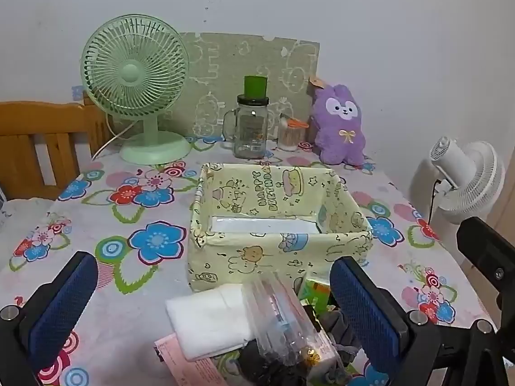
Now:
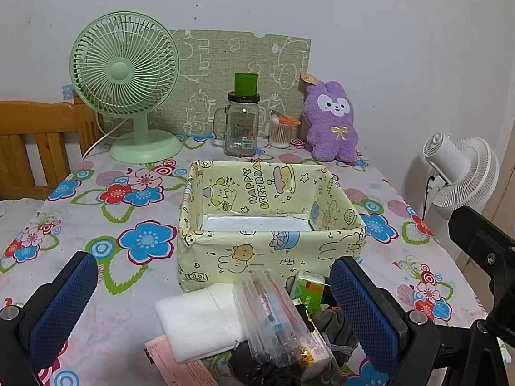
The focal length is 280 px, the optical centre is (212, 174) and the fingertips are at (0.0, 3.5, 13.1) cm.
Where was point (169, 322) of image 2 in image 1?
[179, 321]
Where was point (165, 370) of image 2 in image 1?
[175, 367]
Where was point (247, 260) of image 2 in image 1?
[256, 261]
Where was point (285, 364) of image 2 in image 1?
[292, 362]
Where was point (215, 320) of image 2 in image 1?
[224, 319]
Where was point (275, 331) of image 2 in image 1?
[283, 331]
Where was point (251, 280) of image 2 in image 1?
[260, 280]
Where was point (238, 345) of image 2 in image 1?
[246, 344]
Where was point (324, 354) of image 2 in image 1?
[329, 354]
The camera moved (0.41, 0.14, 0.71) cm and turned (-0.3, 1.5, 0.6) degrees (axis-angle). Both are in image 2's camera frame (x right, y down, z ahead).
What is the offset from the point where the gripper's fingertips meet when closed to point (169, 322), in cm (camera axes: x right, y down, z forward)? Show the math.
Same point in image 1: (179, 321)
Lens distortion: too large to triangulate
Depth ≈ 24.0 cm
Right of the camera ≈ -4.1 cm
Down from the camera ≈ 14.3 cm
Offset = (right, down, depth) - fingertips = (-4.1, 14.3, 24.0) - (0.0, 3.5, 13.1) = (-4.1, 10.8, 10.9) cm
If I closed now, would that point be between the fingertips? no
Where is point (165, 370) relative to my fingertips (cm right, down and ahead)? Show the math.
Same point in image 1: (175, 367)
Lens distortion: too large to triangulate
Depth ≈ 20.5 cm
Right of the camera ≈ -4.2 cm
Down from the camera ≈ 17.7 cm
Offset = (right, down, depth) - fingertips = (-4.2, 17.7, 20.5) - (0.0, 3.5, 13.1) = (-4.2, 14.2, 7.4) cm
If I closed now, would that point be between the fingertips? no
